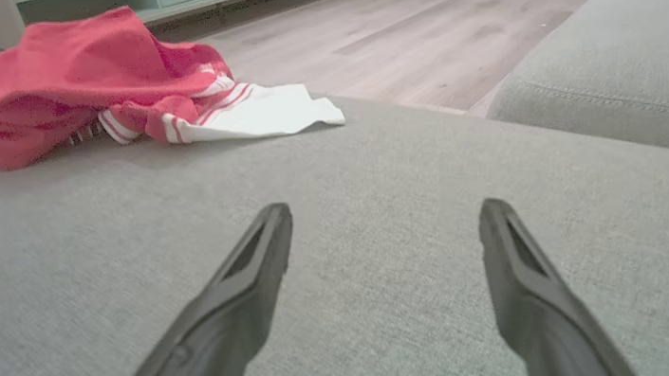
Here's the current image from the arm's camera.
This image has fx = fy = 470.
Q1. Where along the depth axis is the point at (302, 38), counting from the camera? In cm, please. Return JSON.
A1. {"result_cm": 211.2}

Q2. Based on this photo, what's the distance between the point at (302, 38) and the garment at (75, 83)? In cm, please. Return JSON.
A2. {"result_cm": 185.0}

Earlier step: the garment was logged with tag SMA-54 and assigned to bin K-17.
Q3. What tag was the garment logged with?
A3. Tag SMA-54

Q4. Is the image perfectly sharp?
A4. No, the image looks somewhat soft and blurry.

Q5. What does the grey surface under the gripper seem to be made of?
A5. It seems to be covered in woven fabric, like upholstery.

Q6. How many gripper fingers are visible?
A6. Two gripper fingers are visible.

